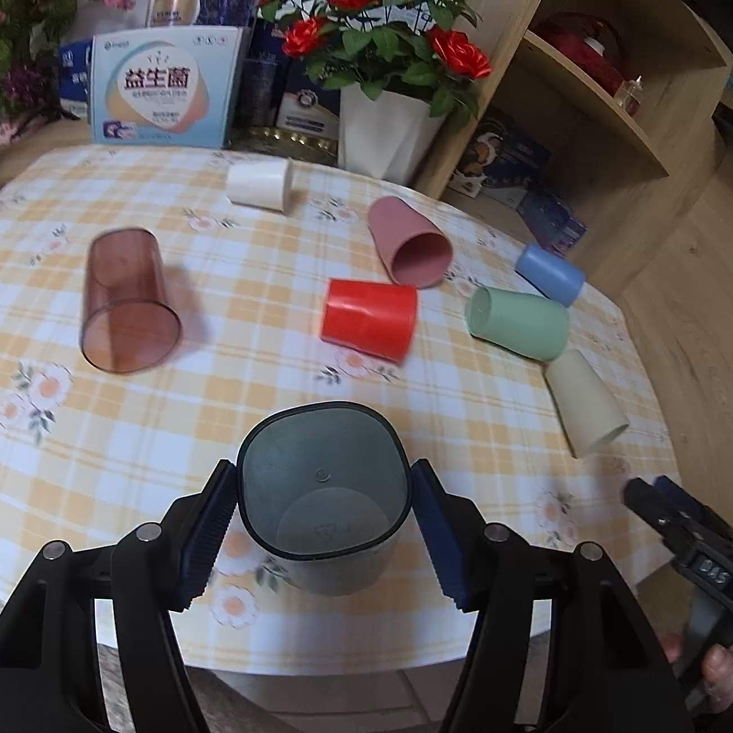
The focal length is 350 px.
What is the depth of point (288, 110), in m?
0.58
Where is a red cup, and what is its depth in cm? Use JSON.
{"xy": [366, 316], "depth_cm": 24.6}
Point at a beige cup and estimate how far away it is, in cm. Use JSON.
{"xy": [592, 418], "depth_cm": 26.2}
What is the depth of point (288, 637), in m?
0.16
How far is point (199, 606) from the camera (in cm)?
15.7
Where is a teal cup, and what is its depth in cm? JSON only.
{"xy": [526, 324], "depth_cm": 30.5}
